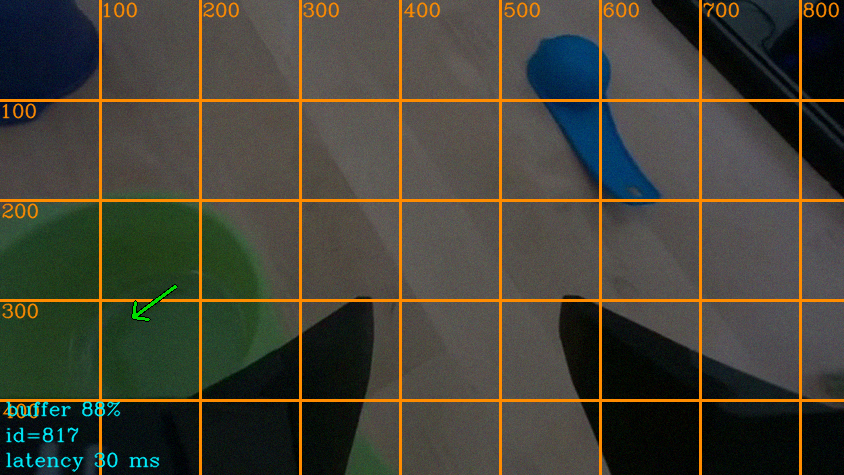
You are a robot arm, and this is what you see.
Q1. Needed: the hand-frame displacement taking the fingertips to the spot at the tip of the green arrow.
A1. 12.1cm left / 2.8cm down / 4.5cm forward

